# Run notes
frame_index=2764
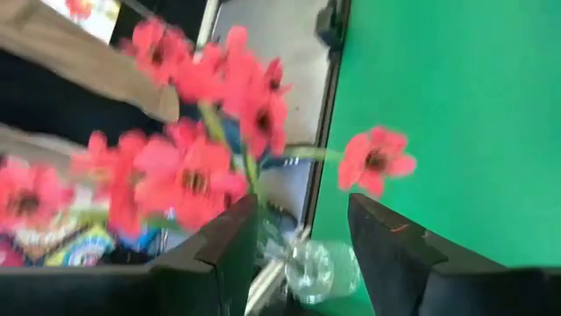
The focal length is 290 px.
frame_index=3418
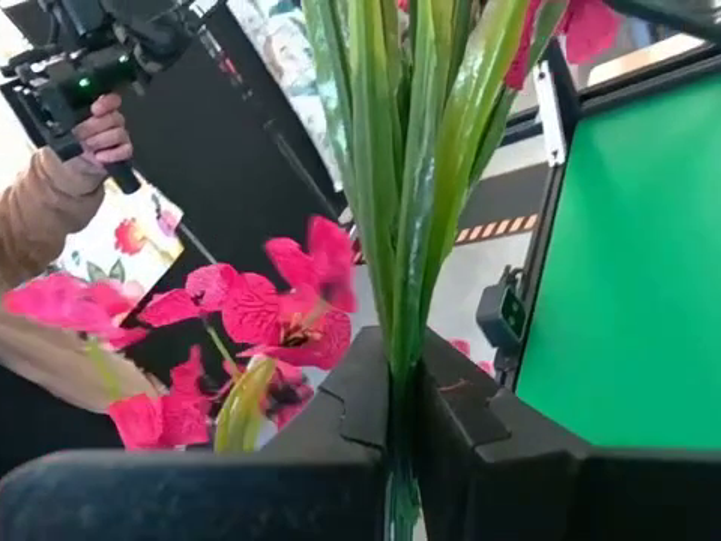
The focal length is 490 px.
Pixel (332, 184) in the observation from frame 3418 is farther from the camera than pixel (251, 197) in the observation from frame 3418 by 44.4 cm.
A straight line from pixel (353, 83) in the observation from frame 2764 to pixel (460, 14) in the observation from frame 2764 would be 16.0 cm long.
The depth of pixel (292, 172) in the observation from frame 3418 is 267.8 cm.
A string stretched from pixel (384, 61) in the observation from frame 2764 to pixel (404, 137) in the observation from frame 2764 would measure 12.7 cm.
